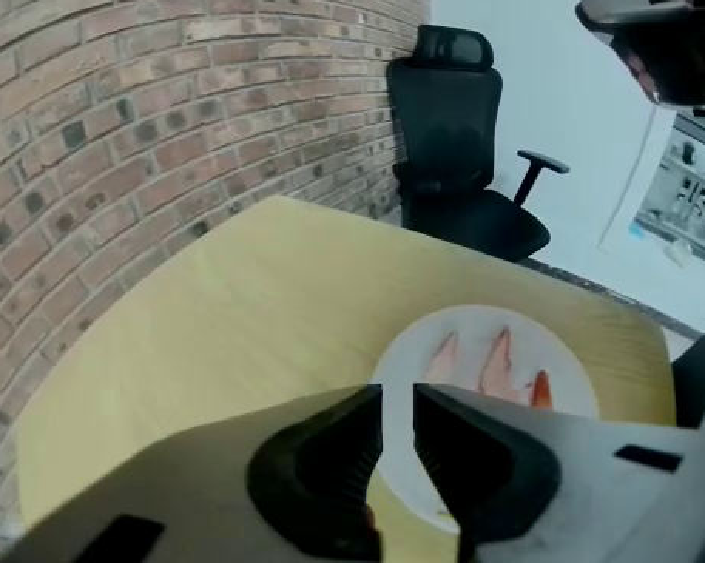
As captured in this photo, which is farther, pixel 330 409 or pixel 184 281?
pixel 184 281

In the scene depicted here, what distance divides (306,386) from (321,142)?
0.70 m

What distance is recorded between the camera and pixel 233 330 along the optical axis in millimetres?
210

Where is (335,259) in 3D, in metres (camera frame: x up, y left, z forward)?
(0.024, 0.019, 0.257)

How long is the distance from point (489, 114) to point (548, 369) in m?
1.10

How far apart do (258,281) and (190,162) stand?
39.0 centimetres

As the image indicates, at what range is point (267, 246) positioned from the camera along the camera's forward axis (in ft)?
0.98

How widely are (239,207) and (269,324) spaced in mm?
468

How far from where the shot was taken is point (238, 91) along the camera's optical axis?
41.8 cm

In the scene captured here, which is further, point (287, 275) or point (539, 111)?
point (539, 111)

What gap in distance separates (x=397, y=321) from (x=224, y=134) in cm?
55.3

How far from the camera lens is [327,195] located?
771mm

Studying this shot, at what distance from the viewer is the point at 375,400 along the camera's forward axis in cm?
9.5

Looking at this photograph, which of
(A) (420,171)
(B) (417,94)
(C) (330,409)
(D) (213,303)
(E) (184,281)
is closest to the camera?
(C) (330,409)

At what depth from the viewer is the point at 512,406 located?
67 millimetres

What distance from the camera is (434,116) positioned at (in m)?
0.75

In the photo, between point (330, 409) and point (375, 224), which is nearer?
point (330, 409)

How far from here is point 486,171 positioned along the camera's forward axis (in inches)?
34.91

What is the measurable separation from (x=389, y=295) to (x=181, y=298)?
243 mm

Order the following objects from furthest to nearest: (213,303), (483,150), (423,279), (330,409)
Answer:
(483,150) → (213,303) → (423,279) → (330,409)

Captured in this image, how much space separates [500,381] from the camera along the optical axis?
12.9 centimetres

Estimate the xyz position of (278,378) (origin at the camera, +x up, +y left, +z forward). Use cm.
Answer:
(-7.3, 5.7, 17.1)

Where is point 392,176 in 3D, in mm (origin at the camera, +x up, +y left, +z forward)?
(490, -176, 1009)
